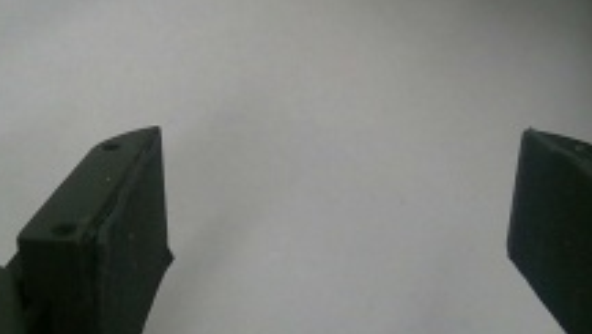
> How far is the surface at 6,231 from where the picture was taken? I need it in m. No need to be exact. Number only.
0.14
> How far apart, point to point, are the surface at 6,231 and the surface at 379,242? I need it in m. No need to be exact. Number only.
0.10
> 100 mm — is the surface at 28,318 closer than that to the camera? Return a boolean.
True
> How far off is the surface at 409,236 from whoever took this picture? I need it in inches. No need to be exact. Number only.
7
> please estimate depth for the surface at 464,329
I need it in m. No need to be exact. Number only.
0.18
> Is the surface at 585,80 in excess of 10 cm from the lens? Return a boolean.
True
